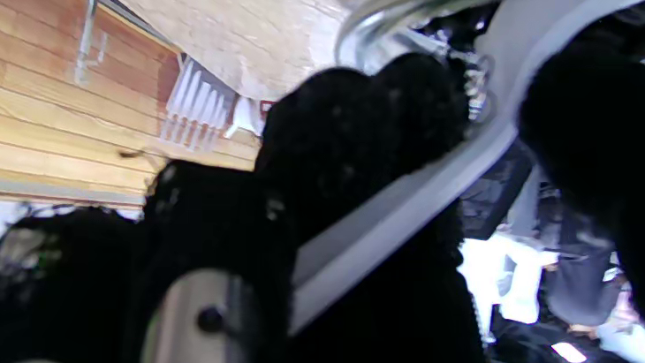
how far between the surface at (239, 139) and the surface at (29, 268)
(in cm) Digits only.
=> 93.8
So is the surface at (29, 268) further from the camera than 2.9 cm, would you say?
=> Yes
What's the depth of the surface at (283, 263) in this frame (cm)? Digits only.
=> 6.5
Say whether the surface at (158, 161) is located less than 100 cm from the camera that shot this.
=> Yes
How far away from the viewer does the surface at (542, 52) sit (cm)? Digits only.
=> 8.9
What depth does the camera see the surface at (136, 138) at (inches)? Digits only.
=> 26.6
